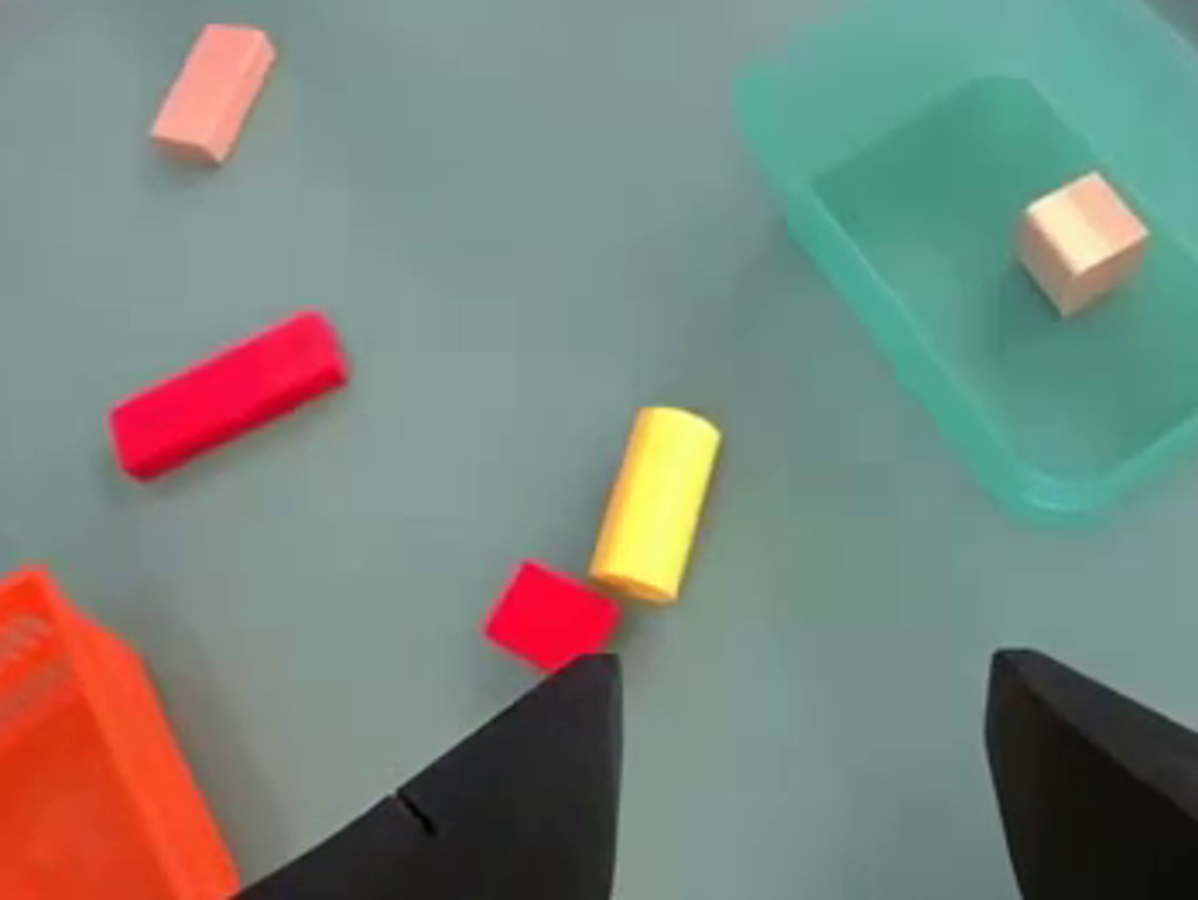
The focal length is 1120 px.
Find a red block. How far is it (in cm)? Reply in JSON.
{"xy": [278, 371], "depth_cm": 42.6}
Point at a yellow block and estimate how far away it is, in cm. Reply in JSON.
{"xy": [652, 515], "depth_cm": 36.7}
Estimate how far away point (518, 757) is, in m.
0.081
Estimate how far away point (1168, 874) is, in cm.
7.4
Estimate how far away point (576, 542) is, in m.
0.397
